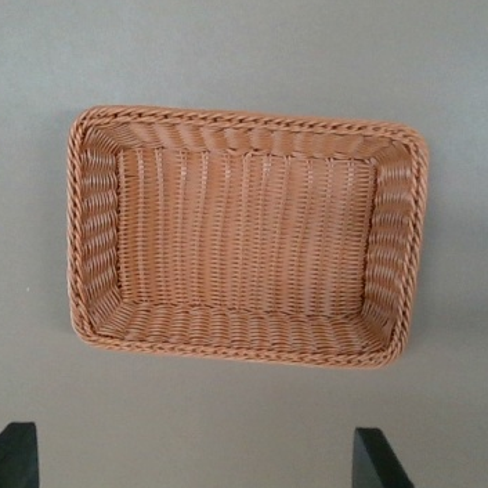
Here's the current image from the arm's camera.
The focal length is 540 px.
How far does the hand have to reach forward to get level with the brown basket seen at 246,123, in centimeters? No need to be exact. Tell me briefly. Answer: 36 centimeters.
Looking at the image, does the brown basket seen at 246,123 sit to the right of the end effector? Answer: yep
Up or down from the gripper's aim in the wrist cam: how far to the brown basket seen at 246,123, in centimeters? No need to be exact. Answer in a sentence. Answer: That's 16 centimeters up, gripper frame.
